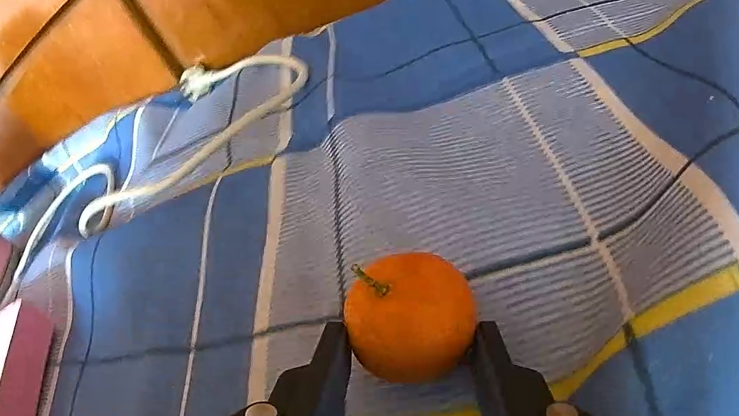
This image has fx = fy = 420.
Question: In the wrist camera image, does the orange fruit at [409, 312] need to be moved right or left to be at the blue checked cloth at [691, 166]?
Answer: right

Question: Quick check: is the orange fruit at [409, 312] narrow enough for fingers that open to 9 cm? Yes or no?
Answer: yes

Question: To head to the orange fruit at [409, 312], should the blue checked cloth at [691, 166] move down or up in the image?
Answer: down

